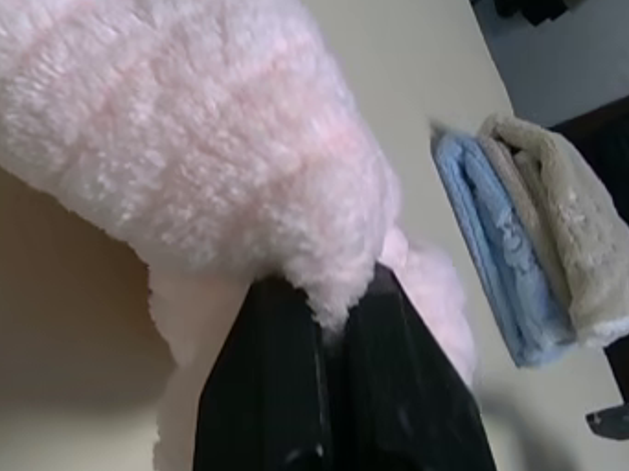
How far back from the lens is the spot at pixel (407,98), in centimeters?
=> 54.6 centimeters
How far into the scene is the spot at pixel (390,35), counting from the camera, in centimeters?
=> 56.8 centimeters
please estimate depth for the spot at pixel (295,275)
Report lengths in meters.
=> 0.102 meters
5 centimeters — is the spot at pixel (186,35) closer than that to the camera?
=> No
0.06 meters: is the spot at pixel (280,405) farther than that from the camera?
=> Yes
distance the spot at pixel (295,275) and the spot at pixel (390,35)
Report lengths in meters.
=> 0.496 meters
